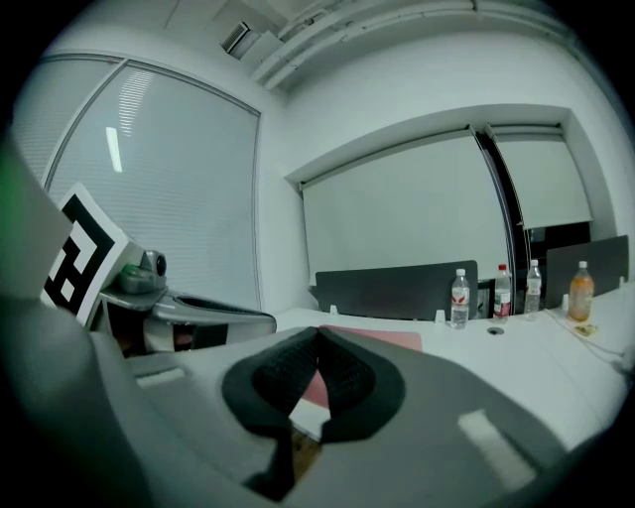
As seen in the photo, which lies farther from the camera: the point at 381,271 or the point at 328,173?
point at 328,173
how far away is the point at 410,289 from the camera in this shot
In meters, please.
0.583
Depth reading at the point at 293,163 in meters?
1.076
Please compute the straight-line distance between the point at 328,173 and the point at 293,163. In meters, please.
0.298
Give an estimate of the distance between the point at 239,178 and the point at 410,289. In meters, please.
1.121
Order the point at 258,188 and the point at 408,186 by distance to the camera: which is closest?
point at 408,186
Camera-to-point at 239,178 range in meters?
0.828
